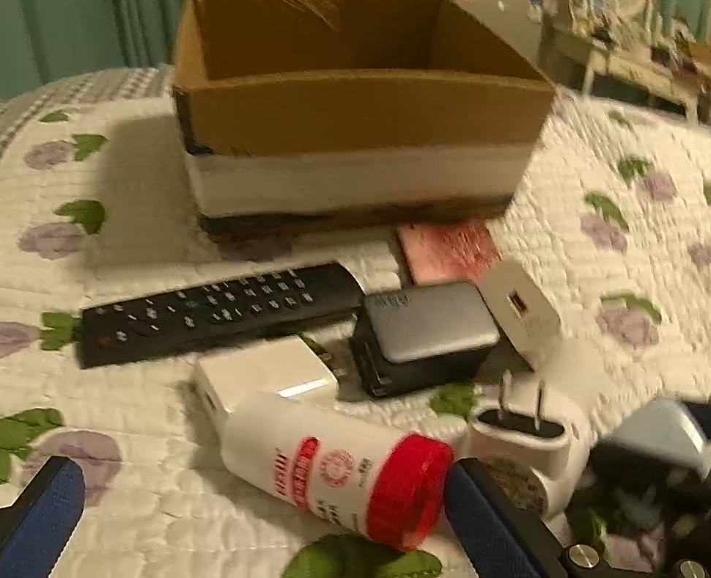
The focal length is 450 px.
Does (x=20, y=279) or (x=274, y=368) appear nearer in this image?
(x=274, y=368)

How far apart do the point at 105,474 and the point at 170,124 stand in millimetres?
312

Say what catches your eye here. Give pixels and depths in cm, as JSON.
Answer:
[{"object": "small white adapter", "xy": [267, 380], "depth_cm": 18.7}, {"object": "white bottle", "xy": [325, 472], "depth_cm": 12.8}, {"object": "remote", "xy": [219, 310], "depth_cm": 22.0}]

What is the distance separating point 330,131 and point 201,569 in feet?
0.670

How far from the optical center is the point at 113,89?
1.377 feet

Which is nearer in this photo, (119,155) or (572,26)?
(119,155)

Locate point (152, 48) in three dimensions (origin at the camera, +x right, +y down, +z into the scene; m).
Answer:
(-0.930, -1.233, 1.849)

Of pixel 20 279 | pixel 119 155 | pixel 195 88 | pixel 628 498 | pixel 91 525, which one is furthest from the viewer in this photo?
pixel 119 155

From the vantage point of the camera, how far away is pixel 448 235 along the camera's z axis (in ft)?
0.980

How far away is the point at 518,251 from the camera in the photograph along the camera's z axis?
310mm

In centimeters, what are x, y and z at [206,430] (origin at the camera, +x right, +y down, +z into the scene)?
(-6.2, 6.0, 17.8)

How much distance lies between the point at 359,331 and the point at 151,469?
0.117m

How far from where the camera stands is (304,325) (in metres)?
0.234

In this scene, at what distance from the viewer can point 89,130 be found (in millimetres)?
337

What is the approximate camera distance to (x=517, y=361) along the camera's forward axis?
0.235 meters

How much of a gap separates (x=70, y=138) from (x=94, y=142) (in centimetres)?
2.7

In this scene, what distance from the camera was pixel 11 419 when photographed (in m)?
0.149

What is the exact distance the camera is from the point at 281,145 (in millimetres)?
224
